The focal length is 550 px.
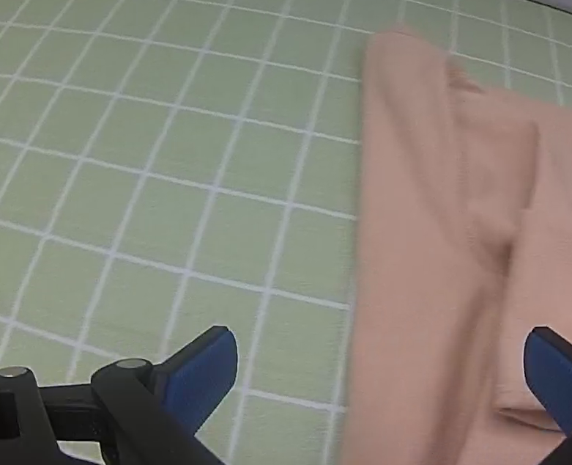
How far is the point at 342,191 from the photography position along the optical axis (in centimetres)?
27.8

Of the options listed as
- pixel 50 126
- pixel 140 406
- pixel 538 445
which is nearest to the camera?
pixel 140 406

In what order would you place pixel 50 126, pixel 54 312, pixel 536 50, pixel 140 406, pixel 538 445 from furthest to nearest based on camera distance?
pixel 536 50
pixel 50 126
pixel 54 312
pixel 538 445
pixel 140 406

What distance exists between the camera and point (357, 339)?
0.233 m

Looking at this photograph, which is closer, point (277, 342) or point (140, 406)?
point (140, 406)

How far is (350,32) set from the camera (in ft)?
1.117

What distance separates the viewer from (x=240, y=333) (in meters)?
0.240

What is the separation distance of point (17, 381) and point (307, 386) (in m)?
0.154

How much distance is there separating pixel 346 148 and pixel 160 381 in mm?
211

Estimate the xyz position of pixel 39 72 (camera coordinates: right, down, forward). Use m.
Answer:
(-0.161, -0.098, 0.313)

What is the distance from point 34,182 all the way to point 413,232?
20.2cm

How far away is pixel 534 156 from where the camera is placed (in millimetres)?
285

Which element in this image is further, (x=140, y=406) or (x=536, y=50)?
(x=536, y=50)

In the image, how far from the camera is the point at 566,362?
10.7cm

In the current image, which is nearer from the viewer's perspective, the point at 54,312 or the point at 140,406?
the point at 140,406

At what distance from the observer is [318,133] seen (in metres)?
0.296

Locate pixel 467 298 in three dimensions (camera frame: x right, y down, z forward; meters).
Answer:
(0.084, 0.032, 0.245)

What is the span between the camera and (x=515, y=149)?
0.287 m

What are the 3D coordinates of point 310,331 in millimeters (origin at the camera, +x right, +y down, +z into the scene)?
(11, 44, 242)

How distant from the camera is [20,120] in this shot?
294 millimetres

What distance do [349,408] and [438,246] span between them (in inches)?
3.56

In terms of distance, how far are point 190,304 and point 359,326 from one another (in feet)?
0.253

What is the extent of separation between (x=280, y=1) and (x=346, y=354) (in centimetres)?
24.4
